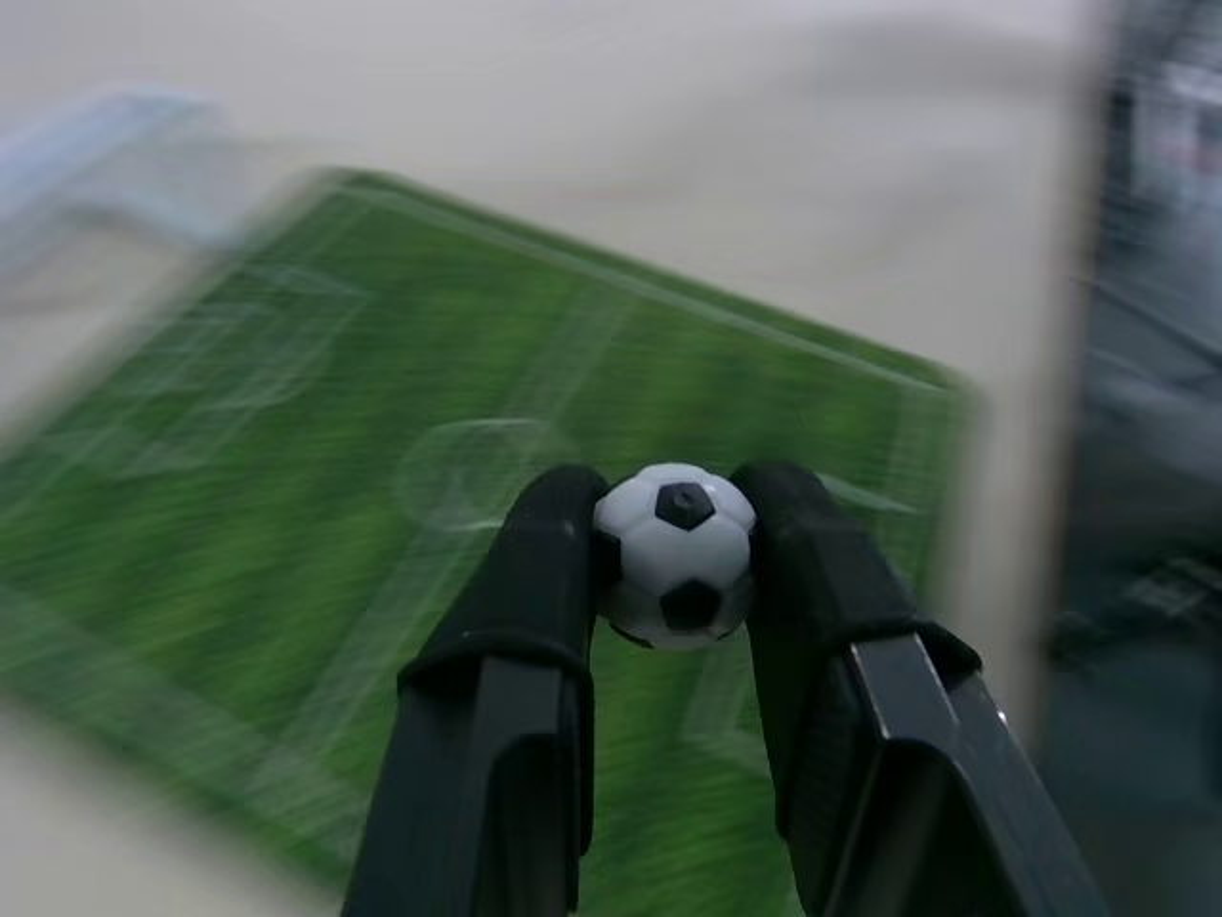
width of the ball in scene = 16 millimetres.
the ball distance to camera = 84 millimetres.
